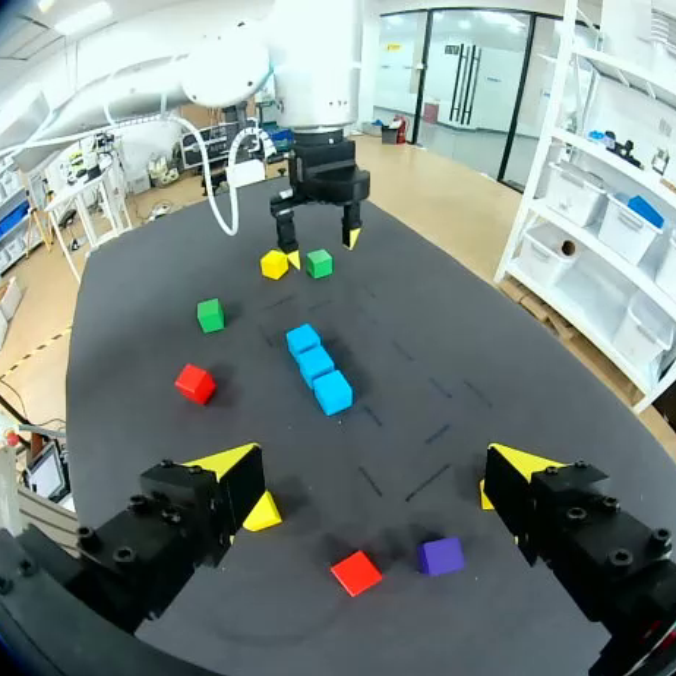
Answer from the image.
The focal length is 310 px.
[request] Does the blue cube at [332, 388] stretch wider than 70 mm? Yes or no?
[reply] No
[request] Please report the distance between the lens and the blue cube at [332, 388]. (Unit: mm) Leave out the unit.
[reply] 302
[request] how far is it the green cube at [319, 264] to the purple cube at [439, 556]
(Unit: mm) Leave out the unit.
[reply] 401
